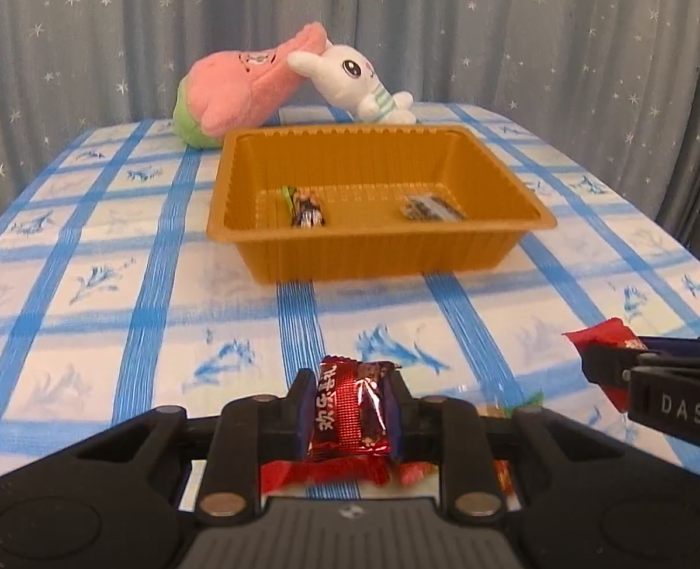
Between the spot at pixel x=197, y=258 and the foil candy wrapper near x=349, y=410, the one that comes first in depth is the foil candy wrapper near x=349, y=410.
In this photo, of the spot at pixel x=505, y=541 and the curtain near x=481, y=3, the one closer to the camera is the spot at pixel x=505, y=541.
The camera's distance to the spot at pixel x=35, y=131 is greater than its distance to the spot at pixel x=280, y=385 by 16.4 inches.
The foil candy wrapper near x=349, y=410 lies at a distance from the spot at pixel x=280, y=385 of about 5.5 inches.
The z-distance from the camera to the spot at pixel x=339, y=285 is 13.7 inches.
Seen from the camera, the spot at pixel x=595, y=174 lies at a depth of 43.3 inches.
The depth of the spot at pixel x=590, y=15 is 31.9 inches.
